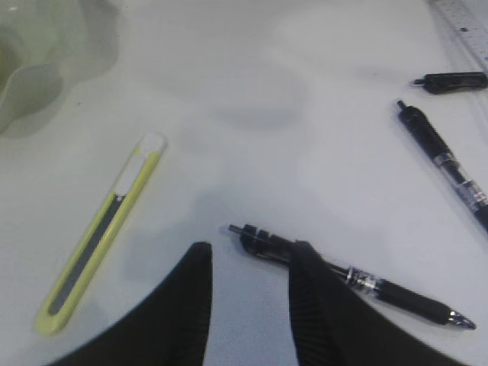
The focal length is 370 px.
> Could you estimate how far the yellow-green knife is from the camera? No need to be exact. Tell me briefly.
Relative to the camera, the yellow-green knife sits at a depth of 22 cm.
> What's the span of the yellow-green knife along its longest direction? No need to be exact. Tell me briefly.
The span of the yellow-green knife along its longest direction is 13 cm.
